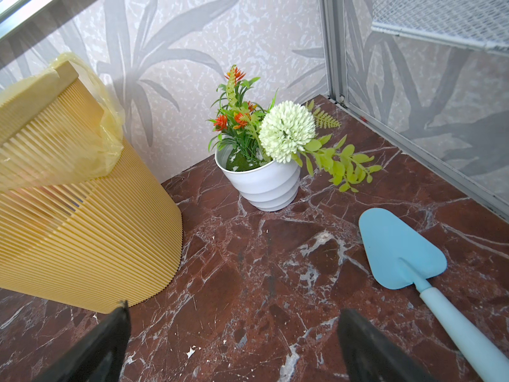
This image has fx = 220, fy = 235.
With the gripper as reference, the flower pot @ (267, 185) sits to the right.
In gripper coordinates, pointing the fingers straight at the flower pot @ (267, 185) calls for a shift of 5.6 centimeters right and 4.2 centimeters down.
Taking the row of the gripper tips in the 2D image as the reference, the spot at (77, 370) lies below it.
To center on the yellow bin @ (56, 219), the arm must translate left.
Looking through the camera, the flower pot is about 31.1 centimeters away.
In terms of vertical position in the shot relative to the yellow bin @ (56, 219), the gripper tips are further down.
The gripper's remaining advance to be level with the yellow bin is 13.3 centimeters.
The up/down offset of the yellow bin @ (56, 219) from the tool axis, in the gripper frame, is 3.8 centimeters down.
